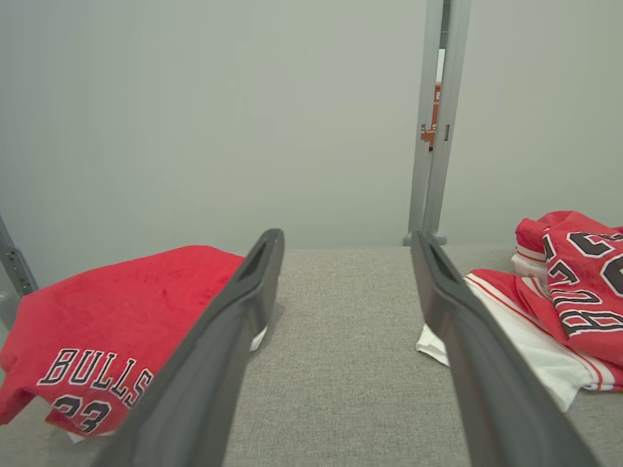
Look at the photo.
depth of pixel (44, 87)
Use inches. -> 24.9 in from the camera.
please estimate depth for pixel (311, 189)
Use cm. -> The camera is 70.8 cm from pixel (311, 189).
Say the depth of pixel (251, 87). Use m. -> Roughly 0.622 m from the viewpoint.
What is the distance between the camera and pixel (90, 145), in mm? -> Pixel (90, 145) sits about 683 mm away.
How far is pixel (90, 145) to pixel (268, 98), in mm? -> ~391 mm
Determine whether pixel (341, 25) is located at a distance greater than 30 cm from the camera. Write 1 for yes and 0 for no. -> 1
